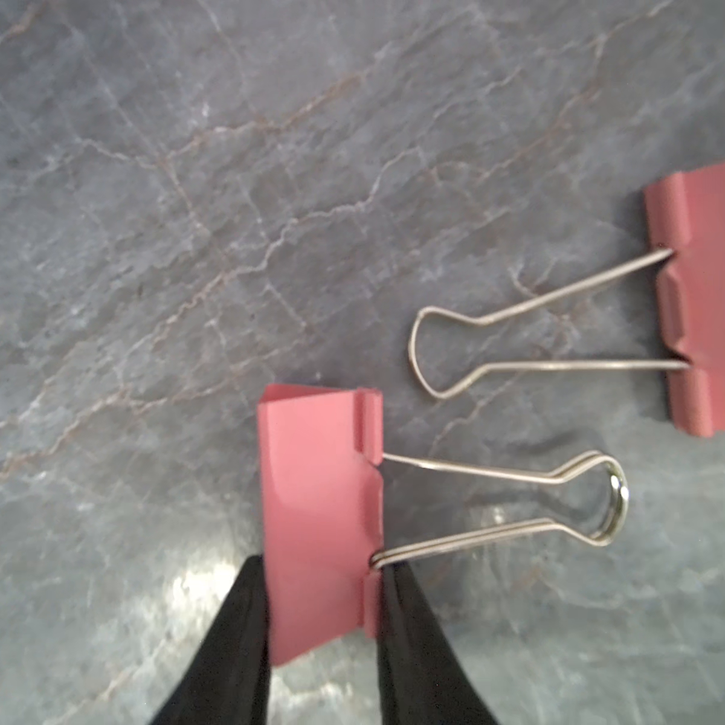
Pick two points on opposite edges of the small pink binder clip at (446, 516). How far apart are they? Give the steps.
True size: about 8.3 cm
Opposite edges: (264, 525), (626, 509)
Size in pixels = sqrt((626 - 264)^2 + (525 - 509)^2) = 362 px
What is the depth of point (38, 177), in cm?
9.7
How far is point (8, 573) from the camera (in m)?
0.11
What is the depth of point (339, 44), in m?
0.09
